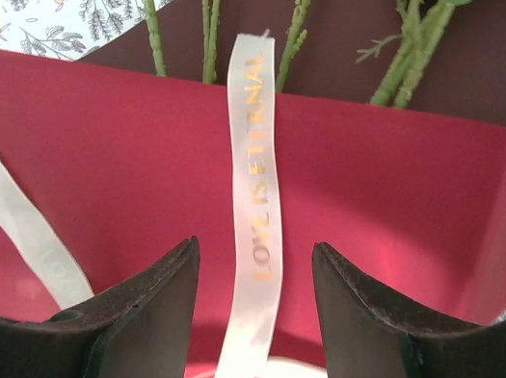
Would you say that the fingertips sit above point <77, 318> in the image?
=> yes
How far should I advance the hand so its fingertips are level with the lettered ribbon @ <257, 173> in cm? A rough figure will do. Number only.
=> 5
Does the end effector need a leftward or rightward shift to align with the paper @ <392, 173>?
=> right
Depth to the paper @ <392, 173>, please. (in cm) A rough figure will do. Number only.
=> 16
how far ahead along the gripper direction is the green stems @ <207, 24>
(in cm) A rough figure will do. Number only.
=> 14
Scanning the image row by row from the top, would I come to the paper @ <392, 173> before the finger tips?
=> yes
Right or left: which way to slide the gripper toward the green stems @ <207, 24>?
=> left
